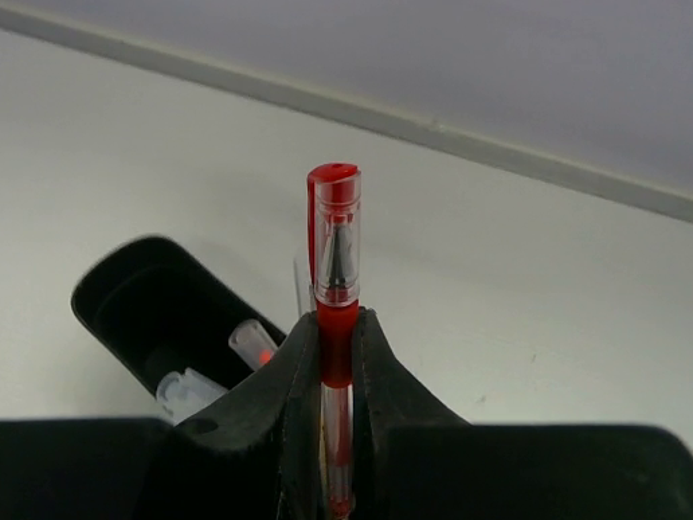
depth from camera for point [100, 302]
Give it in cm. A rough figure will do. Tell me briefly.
Measured from the camera, point [100, 302] is 23 centimeters away.
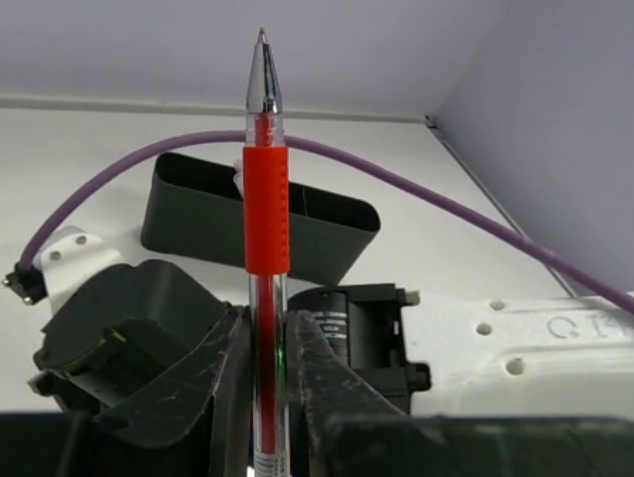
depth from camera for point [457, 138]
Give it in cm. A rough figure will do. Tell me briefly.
Measured from the camera, point [457, 138] is 106 centimeters away.
